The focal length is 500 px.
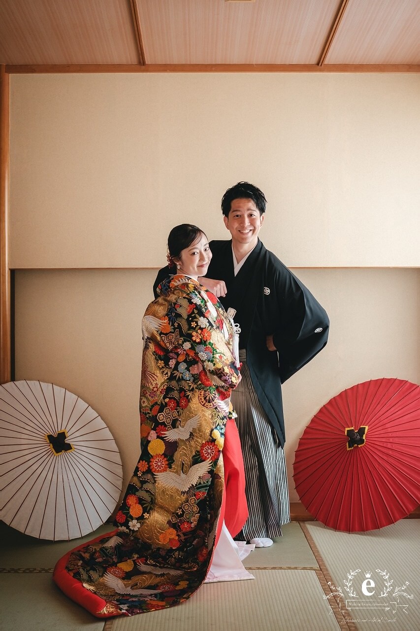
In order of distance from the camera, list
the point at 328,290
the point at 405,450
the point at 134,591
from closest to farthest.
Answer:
the point at 134,591, the point at 405,450, the point at 328,290

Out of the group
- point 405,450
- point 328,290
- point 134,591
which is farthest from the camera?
point 328,290

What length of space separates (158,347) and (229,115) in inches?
63.3

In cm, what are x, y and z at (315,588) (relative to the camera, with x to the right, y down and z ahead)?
(48, 124, 226)

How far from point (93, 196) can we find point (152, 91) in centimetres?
77

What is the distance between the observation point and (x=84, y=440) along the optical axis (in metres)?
3.09

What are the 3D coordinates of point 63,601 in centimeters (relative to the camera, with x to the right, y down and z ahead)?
(-65, 126, 219)

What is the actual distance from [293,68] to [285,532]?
2.87 m

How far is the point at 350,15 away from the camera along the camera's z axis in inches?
110

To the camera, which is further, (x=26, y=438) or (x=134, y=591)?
(x=26, y=438)

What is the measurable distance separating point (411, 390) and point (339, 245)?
3.25 feet

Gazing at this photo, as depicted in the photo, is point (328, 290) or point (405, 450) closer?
point (405, 450)

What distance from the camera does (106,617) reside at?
2051mm

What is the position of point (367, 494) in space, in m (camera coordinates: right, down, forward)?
(0.86, 0.97, 2.71)

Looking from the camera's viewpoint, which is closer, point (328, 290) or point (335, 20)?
point (335, 20)

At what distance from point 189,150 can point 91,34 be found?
2.82 feet

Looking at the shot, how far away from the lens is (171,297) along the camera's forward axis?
2.55 meters

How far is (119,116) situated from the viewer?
3.17 meters

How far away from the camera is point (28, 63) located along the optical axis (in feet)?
10.4

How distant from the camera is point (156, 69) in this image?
125 inches

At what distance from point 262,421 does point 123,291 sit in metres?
1.27

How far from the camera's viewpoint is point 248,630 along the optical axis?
196cm

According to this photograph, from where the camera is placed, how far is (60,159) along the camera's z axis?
318 centimetres
